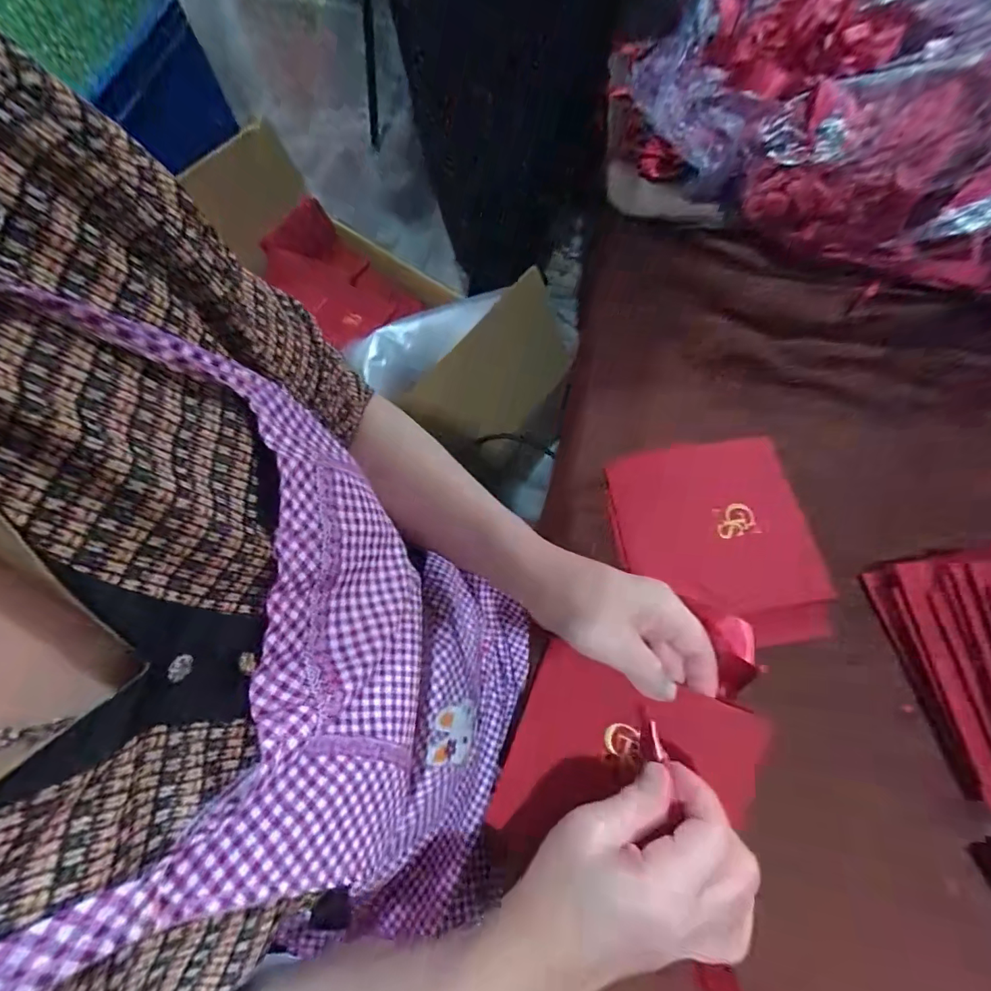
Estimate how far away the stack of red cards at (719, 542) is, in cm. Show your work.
Endpoints: (615, 542), (817, 543)
Actual span ≈ 15.9 cm
Apparent span = √((817 - 615)² + (543 - 542)²) = 202 px
Focal length ≈ 470 px
Distance = focal length · actual span / apparent span = 470 · 15.9 / 202 = 37.0 cm
